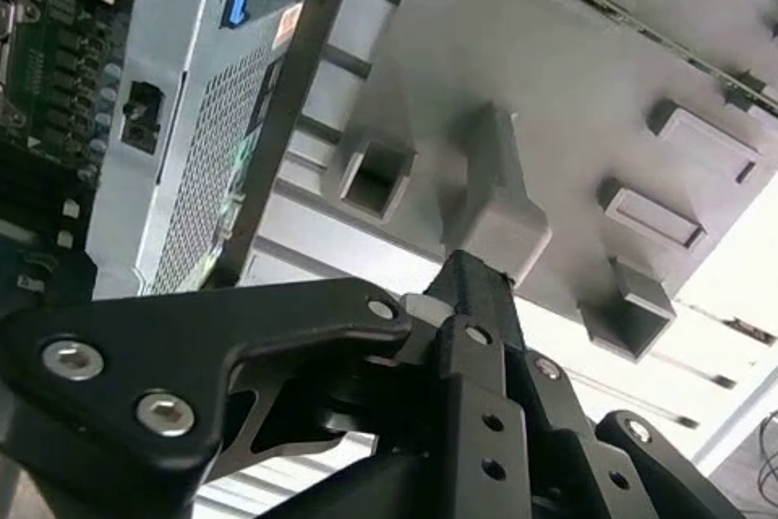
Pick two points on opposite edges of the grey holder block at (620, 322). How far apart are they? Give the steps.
Physical size ≈ 4.9 cm
Opposite edges: (603, 348), (651, 278)
Apparent size = √((651 − 603)² + (348 − 278)²) = 85 px
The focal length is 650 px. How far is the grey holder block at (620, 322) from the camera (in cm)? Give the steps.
Depth = focal length × physical size / apparent size = 650 × 4.9 / 85 = 37.5 cm
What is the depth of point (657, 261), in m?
0.375
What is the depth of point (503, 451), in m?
0.092
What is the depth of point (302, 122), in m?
0.349
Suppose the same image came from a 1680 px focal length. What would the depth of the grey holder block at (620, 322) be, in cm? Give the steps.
Depth = focal length × physical size / apparent size = 1680 × 4.9 / 85 = 96.8 cm
